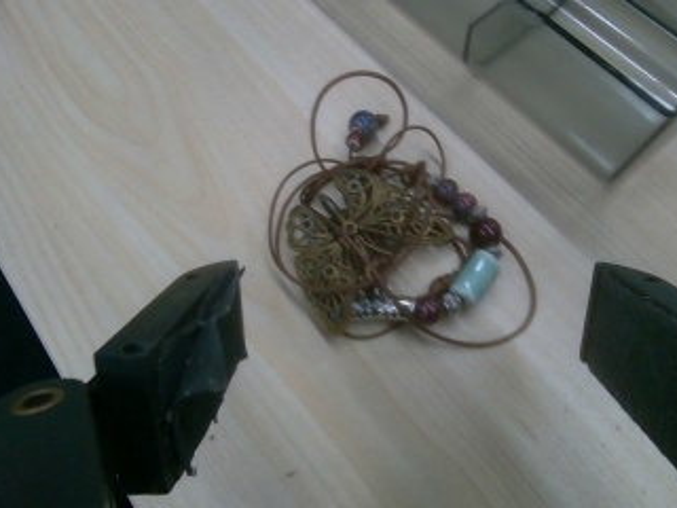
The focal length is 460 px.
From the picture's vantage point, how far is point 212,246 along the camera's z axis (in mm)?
151

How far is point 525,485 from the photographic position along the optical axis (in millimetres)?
118

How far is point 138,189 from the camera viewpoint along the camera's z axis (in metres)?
0.161

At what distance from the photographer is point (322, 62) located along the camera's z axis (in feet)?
0.555

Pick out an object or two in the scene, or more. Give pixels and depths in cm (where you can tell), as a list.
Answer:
- tangled brown cord necklace (394,238)
- box (601,73): 15.4 cm

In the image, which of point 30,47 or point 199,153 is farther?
point 30,47

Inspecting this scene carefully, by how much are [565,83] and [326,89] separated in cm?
8.4

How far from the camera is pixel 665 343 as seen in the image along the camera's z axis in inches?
2.66

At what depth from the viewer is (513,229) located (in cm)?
14.0

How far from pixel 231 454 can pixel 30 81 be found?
0.518 ft

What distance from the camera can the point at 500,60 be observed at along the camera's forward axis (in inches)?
6.31

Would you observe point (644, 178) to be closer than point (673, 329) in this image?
No

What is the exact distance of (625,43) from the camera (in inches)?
6.18

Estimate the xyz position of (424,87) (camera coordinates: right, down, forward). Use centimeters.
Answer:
(3.1, -5.9, 16.1)

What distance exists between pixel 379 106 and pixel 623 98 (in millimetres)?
84

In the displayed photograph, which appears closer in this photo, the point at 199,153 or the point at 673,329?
the point at 673,329

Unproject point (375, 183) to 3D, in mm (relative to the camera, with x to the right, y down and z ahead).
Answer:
(11, -21, 135)

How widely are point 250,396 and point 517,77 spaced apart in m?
0.138
